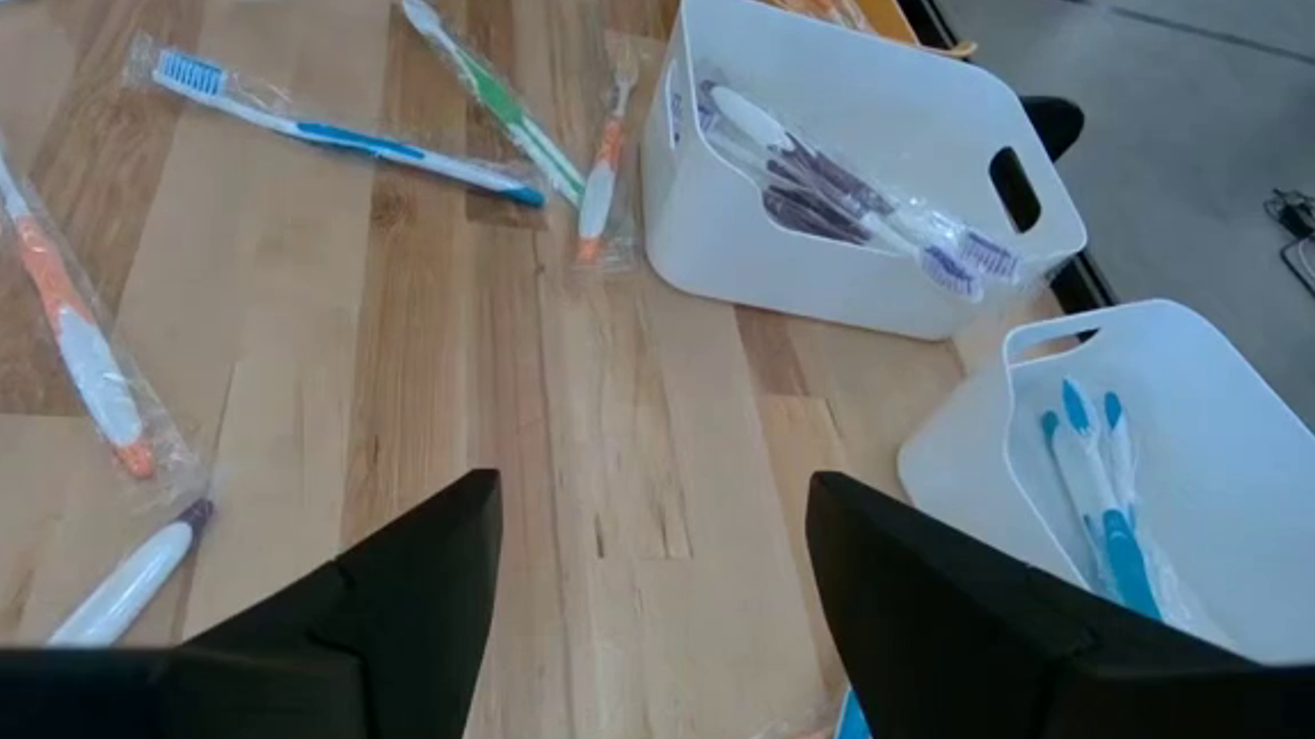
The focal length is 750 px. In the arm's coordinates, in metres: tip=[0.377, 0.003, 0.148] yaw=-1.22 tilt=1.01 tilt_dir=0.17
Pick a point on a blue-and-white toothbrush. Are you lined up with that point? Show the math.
Blue-and-white toothbrush: at (186, 74)
Going straight down, the gripper lands at: (479, 720)
Offset right in the picture ≈ -0.164 m
Offset up in the picture ≈ 0.268 m
Picture right, in the arm's axes = (cos(yaw), sin(yaw)) = (cos(-1.22), sin(-1.22)) = (0.344, -0.939)
Picture up, in the arm's axes = (-sin(yaw), cos(yaw)) = (0.939, 0.344)
Move = offset right * picture right + offset up * picture up = -0.164 * (0.344, -0.939) + 0.268 * (0.939, 0.344) = (0.195, 0.246) m
Goal = tip + move = (0.377, 0.003) + (0.195, 0.246) = (0.572, 0.249) m
Distance to move = sqrt(0.195^2 + 0.246^2) = 0.314 m
Lined up (within 0.02 m)? 0.314 >= 0.02, so no
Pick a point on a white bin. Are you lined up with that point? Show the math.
White bin: at (1222, 442)
Going straight down, the gripper lands at: (479, 720)
Offset right in the picture ≈ 0.310 m
Offset up in the picture ≈ 0.118 m
Picture right, in the arm's axes = (cos(yaw), sin(yaw)) = (cos(-1.22), sin(-1.22)) = (0.344, -0.939)
Picture up, in the arm's axes = (-sin(yaw), cos(yaw)) = (0.939, 0.344)
Move = offset right * picture right + offset up * picture up = 0.310 * (0.344, -0.939) + 0.118 * (0.939, 0.344) = (0.217, -0.250) m
Goal = tip + move = (0.377, 0.003) + (0.217, -0.250) = (0.594, -0.247) m
Distance to move = sqrt(0.217^2 + (-0.250)^2) = 0.331 m
Lined up (within 0.02 m)? 0.331 >= 0.02, so no
